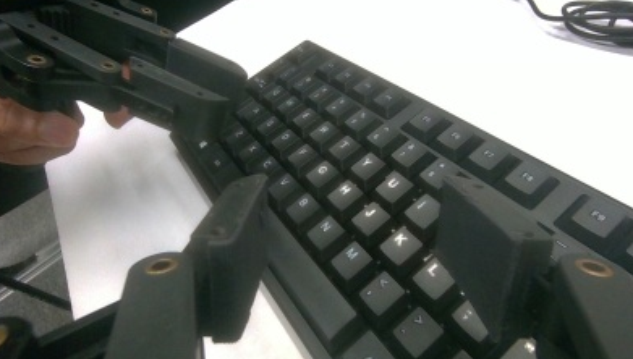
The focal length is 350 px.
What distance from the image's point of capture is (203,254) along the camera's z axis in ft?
0.220

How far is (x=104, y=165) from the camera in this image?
27.4 cm

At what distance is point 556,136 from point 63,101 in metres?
0.235

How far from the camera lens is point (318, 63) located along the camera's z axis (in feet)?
0.821

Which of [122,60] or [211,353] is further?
[122,60]

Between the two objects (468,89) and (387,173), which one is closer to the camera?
(387,173)

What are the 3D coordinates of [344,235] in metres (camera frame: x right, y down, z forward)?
(0.012, 0.025, 0.157)

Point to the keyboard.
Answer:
[368, 168]

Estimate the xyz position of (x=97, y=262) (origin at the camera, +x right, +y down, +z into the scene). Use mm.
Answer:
(-132, 51, 215)

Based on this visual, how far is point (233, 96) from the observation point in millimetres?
182

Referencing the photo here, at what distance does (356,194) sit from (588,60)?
17.1 cm

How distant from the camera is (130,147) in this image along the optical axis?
28.0 centimetres

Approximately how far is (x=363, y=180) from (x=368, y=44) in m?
0.158

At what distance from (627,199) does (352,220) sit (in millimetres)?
122

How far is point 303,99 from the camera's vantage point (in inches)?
9.02

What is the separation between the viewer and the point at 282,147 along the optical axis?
0.664 feet

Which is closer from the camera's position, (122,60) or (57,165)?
(122,60)

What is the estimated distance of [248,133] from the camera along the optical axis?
222mm
